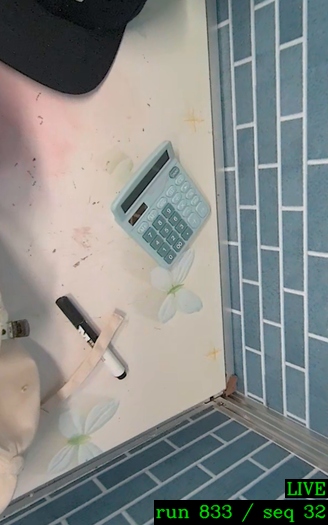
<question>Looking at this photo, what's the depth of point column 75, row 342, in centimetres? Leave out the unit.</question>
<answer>50.3</answer>
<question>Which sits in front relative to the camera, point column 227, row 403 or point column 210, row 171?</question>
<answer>point column 210, row 171</answer>
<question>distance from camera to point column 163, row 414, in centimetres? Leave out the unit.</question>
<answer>60.8</answer>
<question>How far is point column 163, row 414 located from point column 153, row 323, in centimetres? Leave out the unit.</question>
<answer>15.9</answer>
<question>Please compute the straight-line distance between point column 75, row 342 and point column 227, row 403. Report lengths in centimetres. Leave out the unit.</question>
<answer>33.2</answer>
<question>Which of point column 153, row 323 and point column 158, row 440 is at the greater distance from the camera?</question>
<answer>point column 158, row 440</answer>
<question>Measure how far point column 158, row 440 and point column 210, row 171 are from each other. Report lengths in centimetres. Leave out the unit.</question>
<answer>47.2</answer>
